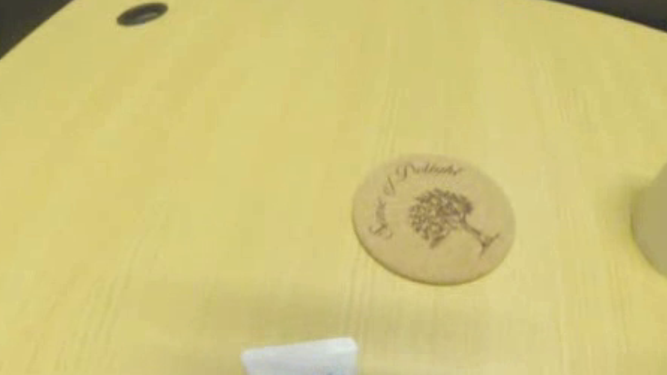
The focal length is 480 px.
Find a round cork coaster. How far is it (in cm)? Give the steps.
Position in the image: (429, 202)
Edge pixels: (353, 218), (513, 218)
Size in pixels = 513 - 353 = 160 px
Real size ~ 9.5 cm
Distance from the camera = focal length * real size / size in pixels = 480 * 9.5 / 160 = 28.5 cm
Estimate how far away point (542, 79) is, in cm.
40.2
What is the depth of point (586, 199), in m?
0.301
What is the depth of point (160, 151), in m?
0.310
